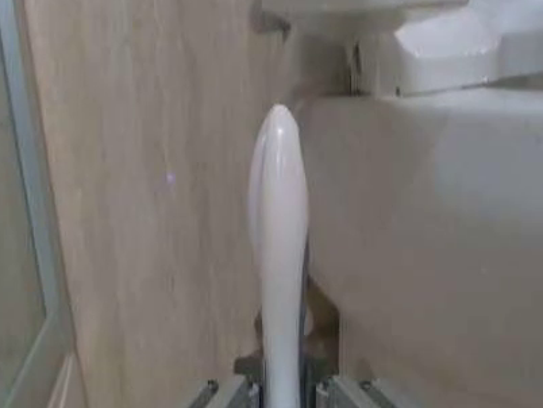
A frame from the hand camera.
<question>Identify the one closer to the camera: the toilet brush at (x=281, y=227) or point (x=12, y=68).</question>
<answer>the toilet brush at (x=281, y=227)</answer>
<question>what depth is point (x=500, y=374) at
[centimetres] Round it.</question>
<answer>29 centimetres</answer>
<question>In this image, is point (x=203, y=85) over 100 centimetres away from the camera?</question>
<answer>no</answer>
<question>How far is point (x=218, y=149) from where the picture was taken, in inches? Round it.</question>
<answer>24 inches</answer>
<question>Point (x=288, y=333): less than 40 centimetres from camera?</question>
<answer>yes</answer>
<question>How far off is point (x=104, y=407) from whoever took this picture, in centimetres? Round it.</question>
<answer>60 centimetres</answer>
